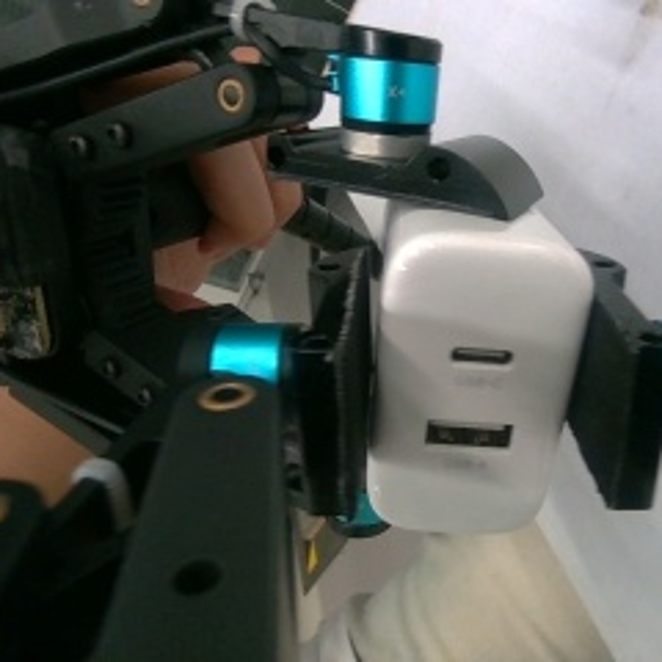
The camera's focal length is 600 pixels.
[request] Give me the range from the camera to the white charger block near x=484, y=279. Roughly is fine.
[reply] The white charger block near x=484, y=279 sits about 0.08 m away.
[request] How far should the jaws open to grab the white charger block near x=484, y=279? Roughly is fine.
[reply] Around 0.03 m, I'd say.
